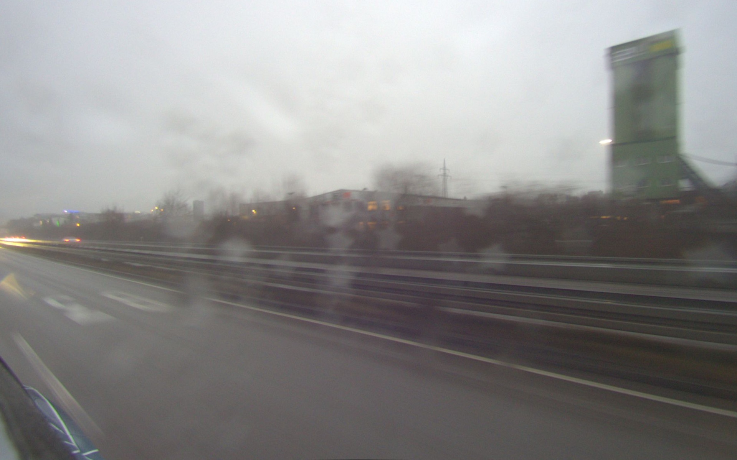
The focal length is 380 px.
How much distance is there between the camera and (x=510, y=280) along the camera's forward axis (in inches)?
231

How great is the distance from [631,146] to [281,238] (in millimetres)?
48081

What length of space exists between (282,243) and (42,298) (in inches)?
898

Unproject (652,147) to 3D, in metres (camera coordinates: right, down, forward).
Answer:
(37.86, -10.41, 50.04)

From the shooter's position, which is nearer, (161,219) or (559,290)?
(559,290)

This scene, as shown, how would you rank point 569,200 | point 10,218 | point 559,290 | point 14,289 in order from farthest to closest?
point 569,200 > point 14,289 > point 559,290 > point 10,218

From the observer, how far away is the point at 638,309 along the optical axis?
4435 millimetres

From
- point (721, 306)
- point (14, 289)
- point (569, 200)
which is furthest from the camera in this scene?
point (569, 200)

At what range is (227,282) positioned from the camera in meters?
12.1

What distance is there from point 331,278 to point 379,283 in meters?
1.02

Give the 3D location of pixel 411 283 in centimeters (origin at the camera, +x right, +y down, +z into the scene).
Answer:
(95, 103, 751)

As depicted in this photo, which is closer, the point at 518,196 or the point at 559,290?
the point at 559,290

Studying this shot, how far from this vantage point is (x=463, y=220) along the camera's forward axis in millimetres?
22014

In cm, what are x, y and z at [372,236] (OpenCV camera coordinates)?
(63, 50, 2597)

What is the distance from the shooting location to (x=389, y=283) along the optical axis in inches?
290

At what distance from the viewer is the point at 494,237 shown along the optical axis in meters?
20.7

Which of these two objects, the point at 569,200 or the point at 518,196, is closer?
the point at 569,200

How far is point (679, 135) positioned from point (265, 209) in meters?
51.4

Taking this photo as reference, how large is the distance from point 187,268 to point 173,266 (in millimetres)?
1220

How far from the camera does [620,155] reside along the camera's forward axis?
52386 millimetres

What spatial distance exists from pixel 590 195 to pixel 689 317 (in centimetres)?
2097

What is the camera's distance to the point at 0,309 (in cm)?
848

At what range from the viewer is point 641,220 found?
1678 cm
